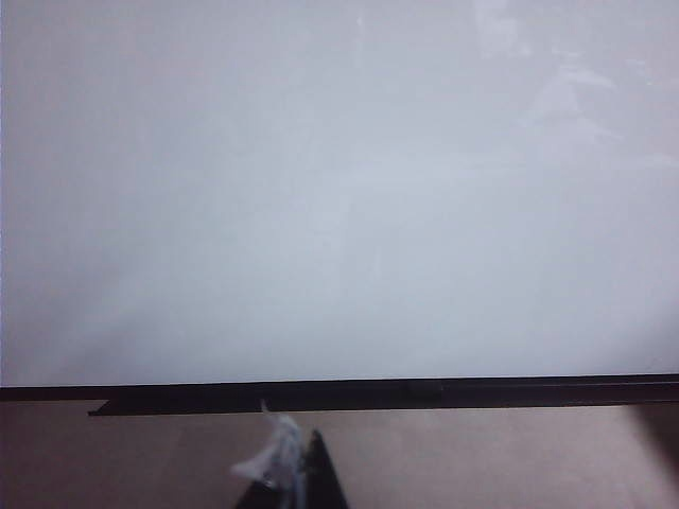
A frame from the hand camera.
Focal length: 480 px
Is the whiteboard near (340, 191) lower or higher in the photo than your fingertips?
In the photo, the whiteboard near (340, 191) appears higher than the fingertips.
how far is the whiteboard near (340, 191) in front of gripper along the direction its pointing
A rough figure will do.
Around 12 in forward.
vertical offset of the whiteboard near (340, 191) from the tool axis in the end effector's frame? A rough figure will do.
Shift 3 in down.
